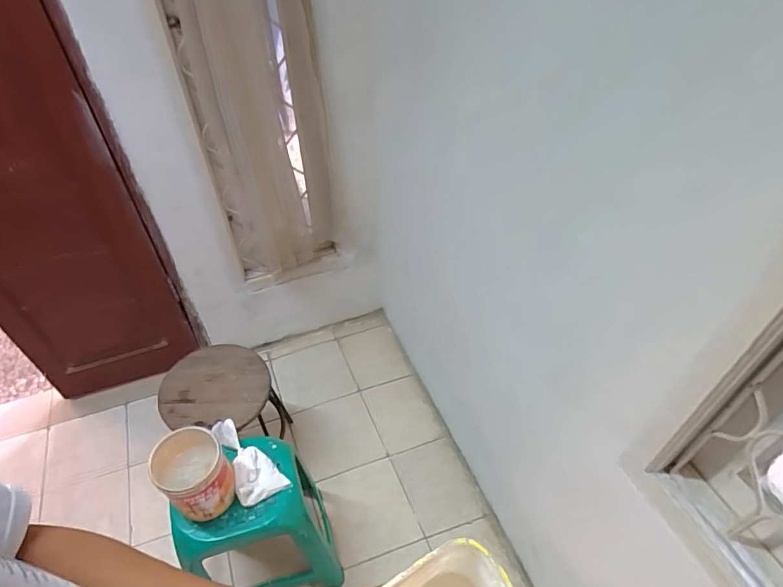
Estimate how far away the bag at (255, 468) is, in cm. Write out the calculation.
Edges: (225, 419), (267, 498)
Actual span ~ 21.9 cm
Span in the image = sqrt((267 - 225)**2 + (498 - 419)**2) = 89 px
Focal length ~ 480 px
Distance = focal length * actual span / span in the image = 480 * 21.9 / 89 = 118.1 cm
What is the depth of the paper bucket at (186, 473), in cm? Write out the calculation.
Edges: (191, 426), (191, 520)
Actual span ~ 21.2 cm
Span in the image = 520 - 426 = 94 px
Distance = focal length * actual span / span in the image = 480 * 21.2 / 94 = 108.3 cm
